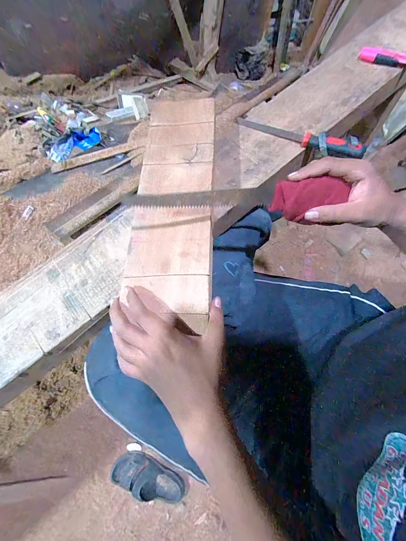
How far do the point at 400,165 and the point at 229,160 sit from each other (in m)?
1.264

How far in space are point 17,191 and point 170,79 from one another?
1.206m

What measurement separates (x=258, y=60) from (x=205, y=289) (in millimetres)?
1941

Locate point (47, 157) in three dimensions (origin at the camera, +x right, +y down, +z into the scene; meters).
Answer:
(-0.597, -0.434, 0.899)

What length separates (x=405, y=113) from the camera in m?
1.134

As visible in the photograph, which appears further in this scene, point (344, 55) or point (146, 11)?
point (146, 11)

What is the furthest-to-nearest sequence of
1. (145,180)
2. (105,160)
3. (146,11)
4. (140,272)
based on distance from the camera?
(146,11), (105,160), (145,180), (140,272)

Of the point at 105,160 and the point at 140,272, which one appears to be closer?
the point at 140,272

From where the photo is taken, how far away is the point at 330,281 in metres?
1.093

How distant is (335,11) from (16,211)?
1.845 meters

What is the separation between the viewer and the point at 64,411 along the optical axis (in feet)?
2.732

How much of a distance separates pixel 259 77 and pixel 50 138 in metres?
1.549

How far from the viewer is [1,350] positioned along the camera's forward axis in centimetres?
35.7

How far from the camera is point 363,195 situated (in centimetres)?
28.6

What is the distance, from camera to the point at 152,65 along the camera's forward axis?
1.504 meters

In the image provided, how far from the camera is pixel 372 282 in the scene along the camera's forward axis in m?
1.133

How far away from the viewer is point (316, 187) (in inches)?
11.63

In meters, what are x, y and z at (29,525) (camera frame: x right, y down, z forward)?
(-0.601, 0.886, 0.811)

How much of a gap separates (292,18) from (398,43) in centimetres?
153.9

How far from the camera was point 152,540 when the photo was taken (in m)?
0.847

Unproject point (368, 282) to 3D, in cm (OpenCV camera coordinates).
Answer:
(79.9, 6.0, 113.3)

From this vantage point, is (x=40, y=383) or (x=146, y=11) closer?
(x=40, y=383)

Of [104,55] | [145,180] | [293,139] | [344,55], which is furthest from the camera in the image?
[104,55]
